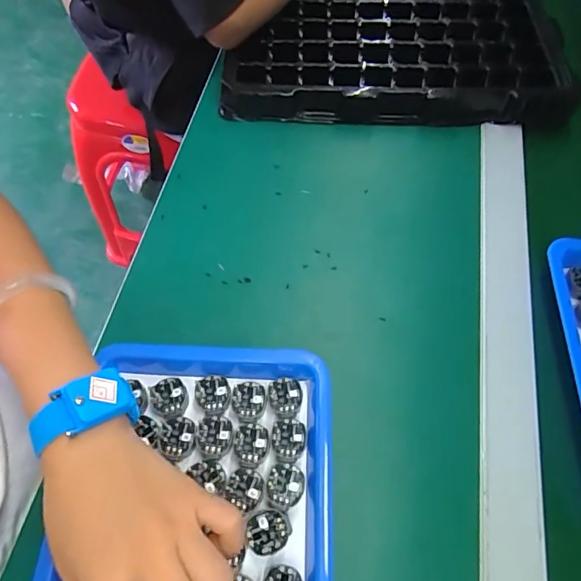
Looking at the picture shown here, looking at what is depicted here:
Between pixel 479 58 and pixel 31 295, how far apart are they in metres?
0.472

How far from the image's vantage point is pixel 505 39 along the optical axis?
49.2 cm

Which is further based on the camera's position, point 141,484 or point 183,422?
point 183,422

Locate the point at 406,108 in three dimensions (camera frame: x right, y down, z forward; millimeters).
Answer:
(118, -185, 462)

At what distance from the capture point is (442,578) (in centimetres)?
29.3

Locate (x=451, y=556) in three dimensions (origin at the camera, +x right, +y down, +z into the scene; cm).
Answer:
(10.1, 16.7, 29.7)

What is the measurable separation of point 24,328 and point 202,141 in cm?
25.7

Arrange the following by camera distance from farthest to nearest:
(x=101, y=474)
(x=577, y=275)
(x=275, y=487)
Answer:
(x=577, y=275)
(x=275, y=487)
(x=101, y=474)

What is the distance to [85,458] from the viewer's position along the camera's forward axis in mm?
242

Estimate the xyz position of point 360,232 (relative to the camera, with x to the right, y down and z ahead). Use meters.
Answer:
(0.065, -0.054, 0.422)

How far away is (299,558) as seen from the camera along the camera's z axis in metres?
0.294

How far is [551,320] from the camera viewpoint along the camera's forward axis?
0.416 metres

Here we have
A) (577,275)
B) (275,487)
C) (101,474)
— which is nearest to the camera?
(101,474)

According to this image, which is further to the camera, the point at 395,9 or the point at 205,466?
the point at 395,9

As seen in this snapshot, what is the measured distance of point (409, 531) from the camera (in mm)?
307

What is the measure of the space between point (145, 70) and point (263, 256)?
39.3 cm

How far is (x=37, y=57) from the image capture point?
1426mm

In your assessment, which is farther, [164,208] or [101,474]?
[164,208]

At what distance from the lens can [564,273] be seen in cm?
40.3

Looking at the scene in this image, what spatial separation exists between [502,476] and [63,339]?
0.312 metres

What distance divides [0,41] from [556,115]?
5.521ft

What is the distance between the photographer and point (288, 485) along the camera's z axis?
0.310 meters

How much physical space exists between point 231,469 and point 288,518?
4.9 cm
